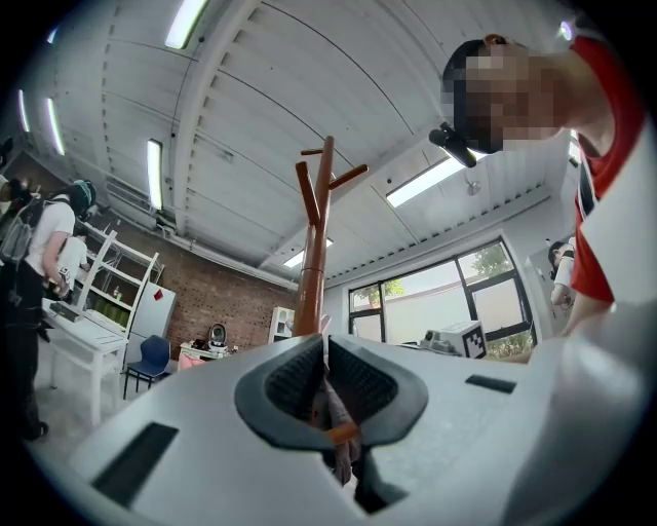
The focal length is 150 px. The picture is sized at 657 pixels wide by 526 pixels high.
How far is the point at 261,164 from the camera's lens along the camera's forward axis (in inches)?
63.76

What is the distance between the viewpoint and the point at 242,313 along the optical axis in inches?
122.89

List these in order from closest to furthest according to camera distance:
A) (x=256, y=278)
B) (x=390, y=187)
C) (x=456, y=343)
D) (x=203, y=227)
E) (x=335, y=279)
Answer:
(x=456, y=343), (x=390, y=187), (x=203, y=227), (x=256, y=278), (x=335, y=279)

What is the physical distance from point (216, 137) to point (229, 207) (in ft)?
3.73

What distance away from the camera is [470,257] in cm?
227.5

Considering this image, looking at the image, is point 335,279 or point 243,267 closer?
point 243,267

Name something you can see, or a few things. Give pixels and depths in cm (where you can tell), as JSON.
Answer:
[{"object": "rack", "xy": [313, 257], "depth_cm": 21.0}, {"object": "bystander", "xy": [31, 276]}]

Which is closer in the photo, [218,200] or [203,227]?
[218,200]

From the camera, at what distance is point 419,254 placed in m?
2.76

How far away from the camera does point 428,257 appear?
2664mm

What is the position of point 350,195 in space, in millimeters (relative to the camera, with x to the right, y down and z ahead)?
(263, -785, 1754)

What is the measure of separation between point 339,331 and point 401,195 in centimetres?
324.1

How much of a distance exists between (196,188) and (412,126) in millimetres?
2956

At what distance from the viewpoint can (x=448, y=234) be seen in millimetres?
2402

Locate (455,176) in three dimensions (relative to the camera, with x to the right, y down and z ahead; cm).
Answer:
(165.2, -111.2, 153.1)

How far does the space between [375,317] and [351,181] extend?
2889mm

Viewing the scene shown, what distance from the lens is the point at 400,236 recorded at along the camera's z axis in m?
2.68

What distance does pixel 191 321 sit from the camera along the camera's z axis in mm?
2366
